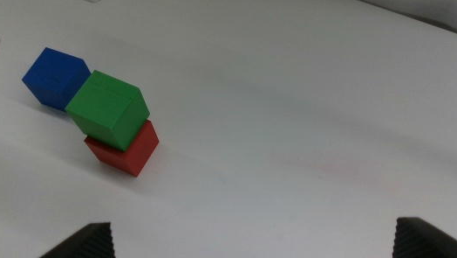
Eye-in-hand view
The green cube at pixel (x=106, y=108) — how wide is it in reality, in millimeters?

Around 69 millimeters, I'd say.

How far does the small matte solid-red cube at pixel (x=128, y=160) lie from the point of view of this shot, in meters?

Roughly 0.419 meters from the viewpoint.

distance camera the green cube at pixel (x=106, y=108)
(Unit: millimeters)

Its depth is about 381 millimeters.

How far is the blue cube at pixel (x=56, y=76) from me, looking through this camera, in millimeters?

Estimated at 450 millimeters.

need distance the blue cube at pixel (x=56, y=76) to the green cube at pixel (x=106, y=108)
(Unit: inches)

roughly 4.5 inches

